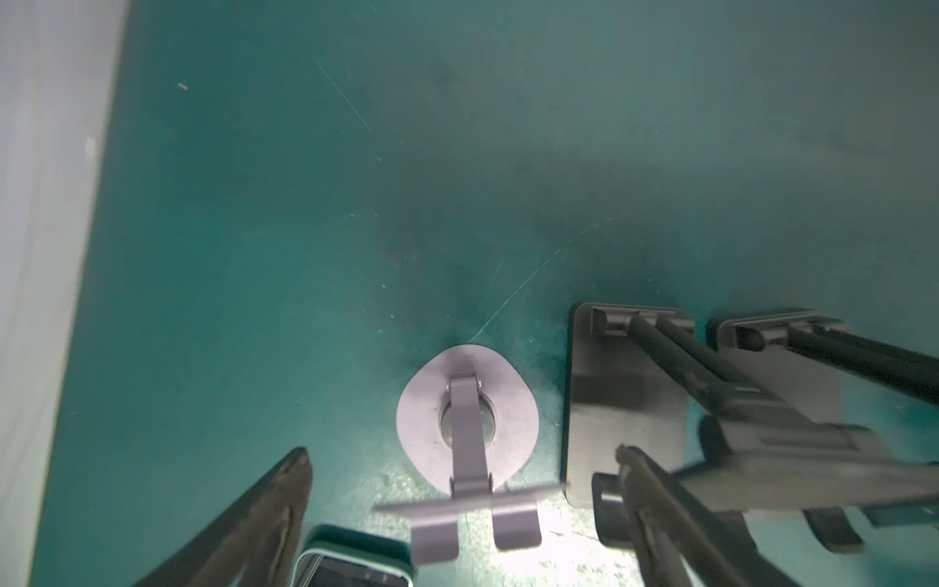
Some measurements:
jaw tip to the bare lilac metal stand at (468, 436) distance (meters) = 0.07
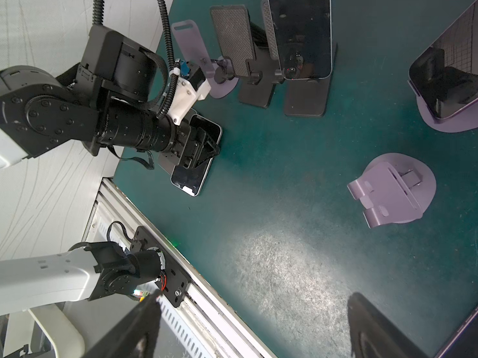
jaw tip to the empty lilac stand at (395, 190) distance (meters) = 0.18
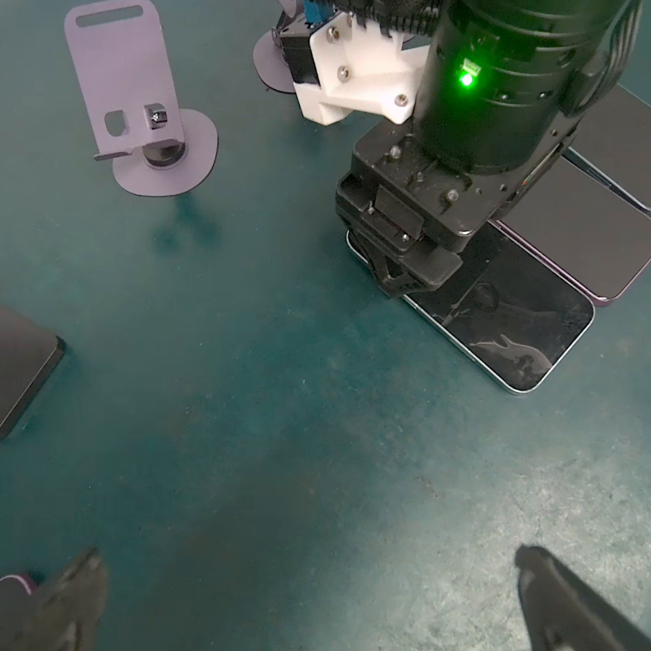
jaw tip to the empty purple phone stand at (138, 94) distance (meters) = 0.28
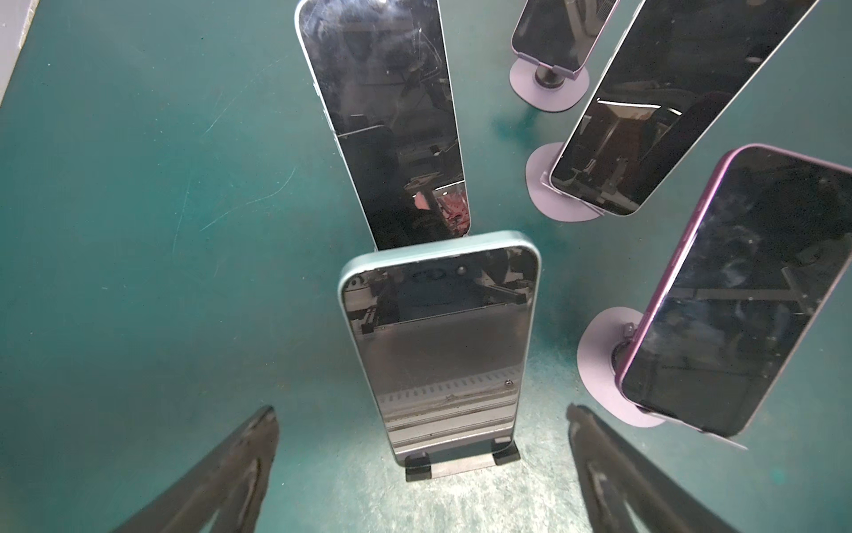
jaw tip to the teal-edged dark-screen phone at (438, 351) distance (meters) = 0.03
